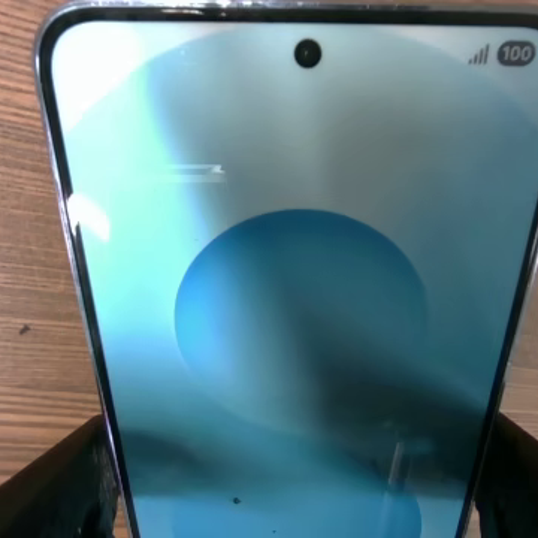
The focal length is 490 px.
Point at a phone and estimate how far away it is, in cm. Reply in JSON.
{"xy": [308, 150], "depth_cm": 7.1}
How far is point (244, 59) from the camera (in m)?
0.067
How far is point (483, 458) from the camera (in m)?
0.087
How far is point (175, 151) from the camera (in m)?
0.071
